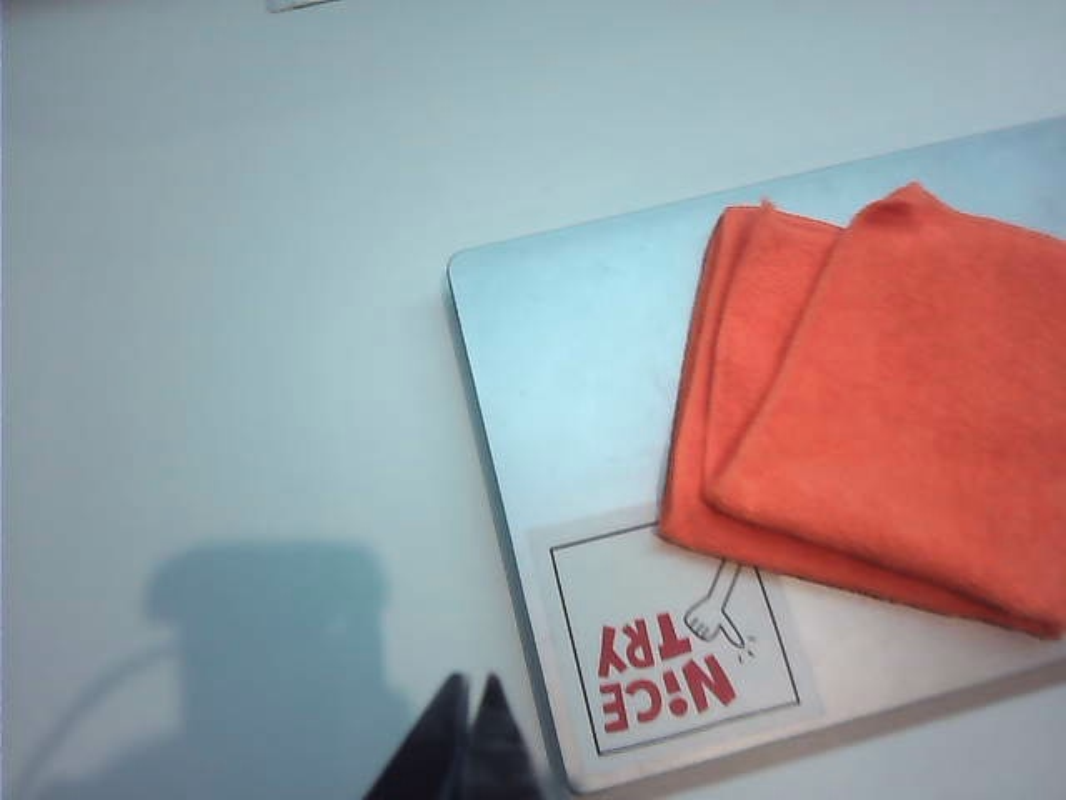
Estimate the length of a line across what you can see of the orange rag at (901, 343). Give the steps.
Physical size ≈ 16.8 cm
Edge pixels: (857, 590), (928, 194)
Size in the image = sqrt((928 - 857)^2 + (590 - 194)^2) = 402 px
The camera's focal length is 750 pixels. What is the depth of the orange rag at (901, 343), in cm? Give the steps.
Depth = focal length * physical size / size in the image = 750 * 16.8 / 402 = 31.3 cm
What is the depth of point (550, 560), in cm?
29.4
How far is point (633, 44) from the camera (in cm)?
40.2
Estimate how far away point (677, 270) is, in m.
0.334
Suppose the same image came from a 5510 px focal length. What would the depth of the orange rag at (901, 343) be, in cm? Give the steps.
Depth = focal length * physical size / size in the image = 5510 * 16.8 / 402 = 230.3 cm
